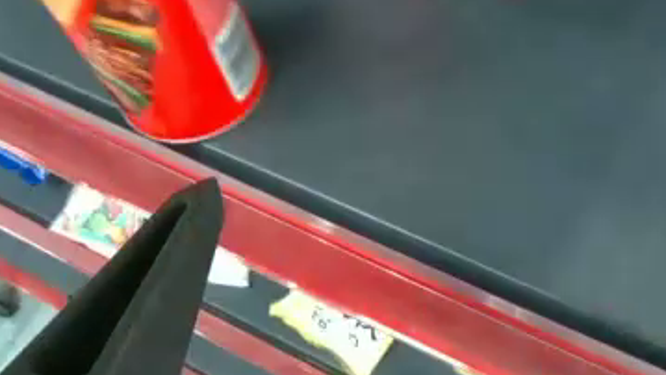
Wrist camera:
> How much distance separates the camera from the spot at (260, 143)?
Approximately 0.262 meters.
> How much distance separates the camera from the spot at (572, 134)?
Approximately 0.242 meters.
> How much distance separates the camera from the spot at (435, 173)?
Approximately 0.242 meters.
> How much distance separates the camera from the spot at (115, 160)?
Approximately 0.289 meters.
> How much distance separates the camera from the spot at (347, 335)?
Approximately 0.614 meters.
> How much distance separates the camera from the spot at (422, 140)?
Approximately 0.252 meters.
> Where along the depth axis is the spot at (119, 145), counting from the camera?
Somewhere near 0.283 meters.
